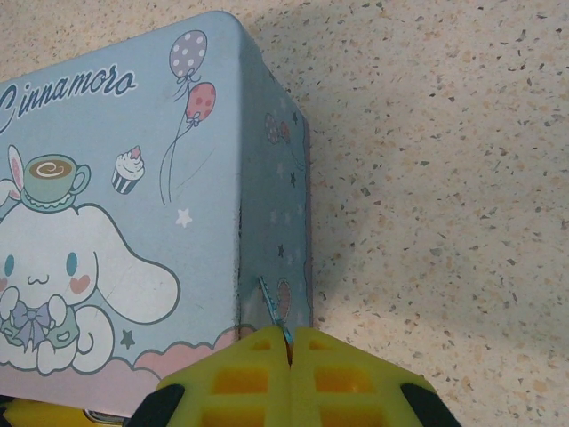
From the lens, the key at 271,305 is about 11.0 cm away.
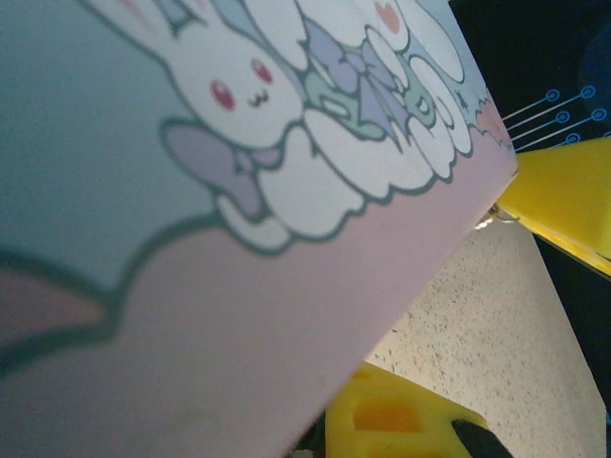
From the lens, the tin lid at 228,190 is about 4.5 cm away.
